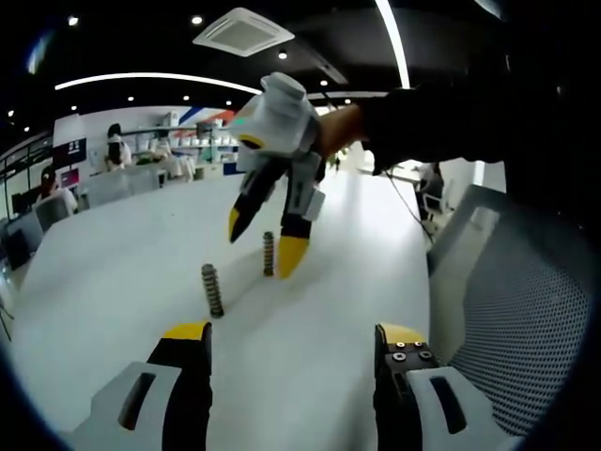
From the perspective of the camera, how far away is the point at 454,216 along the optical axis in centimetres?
28.9

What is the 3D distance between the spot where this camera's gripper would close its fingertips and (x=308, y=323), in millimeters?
77

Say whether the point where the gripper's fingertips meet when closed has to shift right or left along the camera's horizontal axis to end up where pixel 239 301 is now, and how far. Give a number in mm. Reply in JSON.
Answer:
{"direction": "left", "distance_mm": 68}

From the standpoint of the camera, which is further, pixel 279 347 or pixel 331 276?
pixel 331 276

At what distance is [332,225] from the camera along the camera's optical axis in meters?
0.457

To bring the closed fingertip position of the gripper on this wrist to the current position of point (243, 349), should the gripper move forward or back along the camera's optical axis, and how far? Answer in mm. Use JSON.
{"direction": "forward", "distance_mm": 33}

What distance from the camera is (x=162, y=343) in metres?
0.069

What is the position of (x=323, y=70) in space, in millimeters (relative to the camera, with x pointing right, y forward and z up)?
(542, 3130, 3384)

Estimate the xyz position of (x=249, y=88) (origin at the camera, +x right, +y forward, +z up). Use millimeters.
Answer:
(-1179, 3841, 3516)

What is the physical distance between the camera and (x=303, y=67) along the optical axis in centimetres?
301.2

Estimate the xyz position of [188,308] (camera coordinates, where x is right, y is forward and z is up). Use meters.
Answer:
(-0.121, 0.185, -0.084)

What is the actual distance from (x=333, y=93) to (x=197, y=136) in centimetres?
347.8

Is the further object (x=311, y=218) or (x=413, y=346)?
(x=311, y=218)

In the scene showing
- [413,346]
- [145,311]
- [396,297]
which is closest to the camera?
[413,346]

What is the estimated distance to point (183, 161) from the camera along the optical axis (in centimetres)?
240.2

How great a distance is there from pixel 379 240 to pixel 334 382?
0.316 meters

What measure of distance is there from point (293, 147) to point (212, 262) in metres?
0.205

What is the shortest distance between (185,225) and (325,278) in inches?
13.74

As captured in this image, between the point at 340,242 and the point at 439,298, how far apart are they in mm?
205

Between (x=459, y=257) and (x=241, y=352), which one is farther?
(x=459, y=257)

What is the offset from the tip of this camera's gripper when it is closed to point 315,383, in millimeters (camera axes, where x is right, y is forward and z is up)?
(10, 7, -59)

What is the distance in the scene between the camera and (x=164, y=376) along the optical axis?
48mm

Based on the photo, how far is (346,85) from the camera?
12.257ft

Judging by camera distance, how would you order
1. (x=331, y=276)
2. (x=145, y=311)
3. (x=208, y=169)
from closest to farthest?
(x=145, y=311)
(x=331, y=276)
(x=208, y=169)

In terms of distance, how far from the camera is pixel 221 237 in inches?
14.36

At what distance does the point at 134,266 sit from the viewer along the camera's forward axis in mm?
239

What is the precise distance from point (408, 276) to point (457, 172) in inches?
166.30
